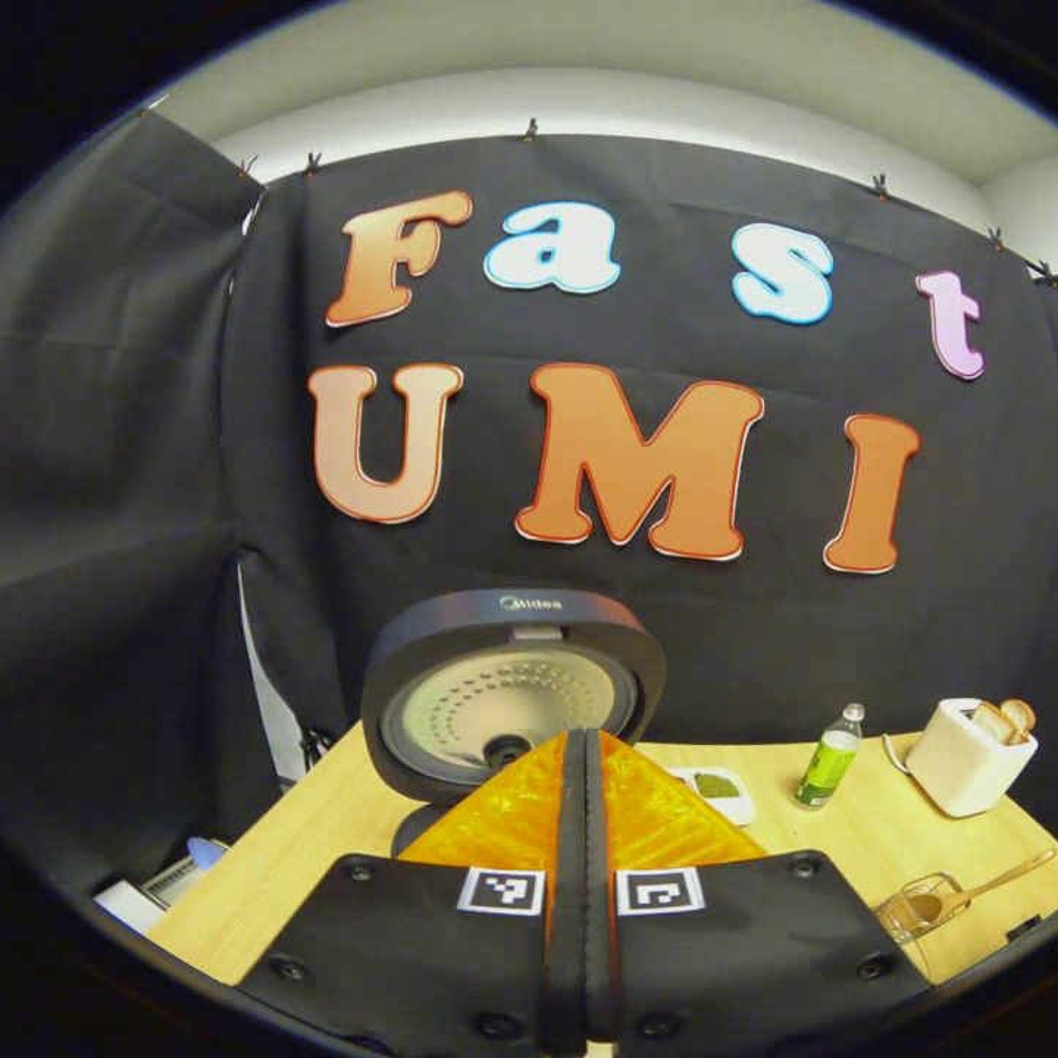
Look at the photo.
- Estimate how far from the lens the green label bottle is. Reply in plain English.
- Its depth is about 51.0 centimeters.
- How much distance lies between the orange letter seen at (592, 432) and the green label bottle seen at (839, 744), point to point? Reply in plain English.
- Somewhere around 64.7 centimeters.
